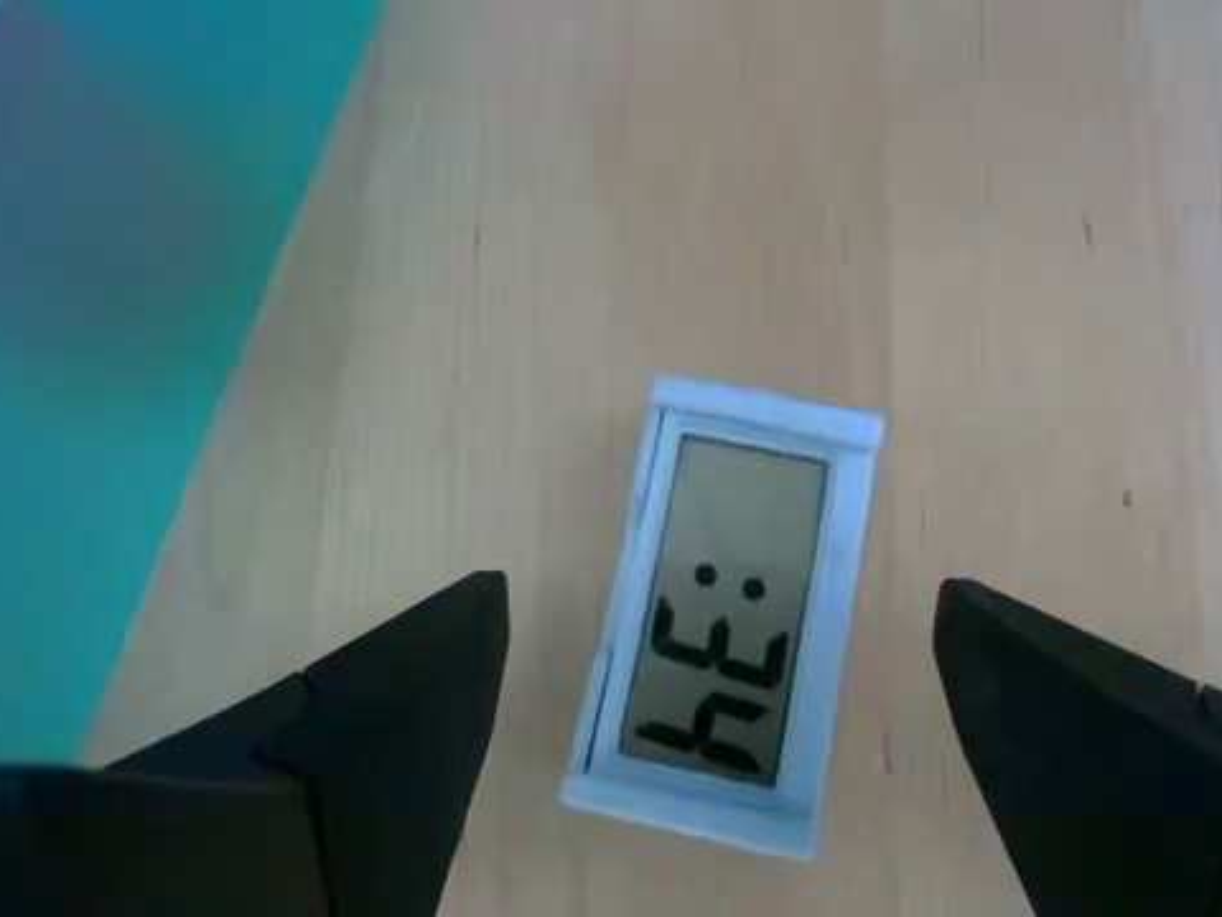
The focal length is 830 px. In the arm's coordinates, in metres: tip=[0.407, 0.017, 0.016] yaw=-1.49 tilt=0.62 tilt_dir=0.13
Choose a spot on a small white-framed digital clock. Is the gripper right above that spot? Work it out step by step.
Small white-framed digital clock: pixel (716, 678)
Where the gripper would land: (714, 616)
Error right in the image ~ 0.000 m
Error up in the image ~ -0.008 m
Image right, in the arm's axes = (cos(yaw), sin(yaw)) = (cos(-1.49), sin(-1.49)) = (0.081, -0.997)
Image up, in the arm's axes = (-sin(yaw), cos(yaw)) = (0.997, 0.081)
Move = error right * image right + error up * image up = 0.000 * (0.081, -0.997) + (-0.008) * (0.997, 0.081) = (-0.008, -0.001) m
Target = tip + move = (0.407, 0.017) + (-0.008, -0.001) = (0.399, 0.016) m
Length of the move = sqrt((-0.008)**2 + (-0.001)**2) = 0.008 m
Lined up (within 0.02 m)? 0.008 < 0.02, so yes
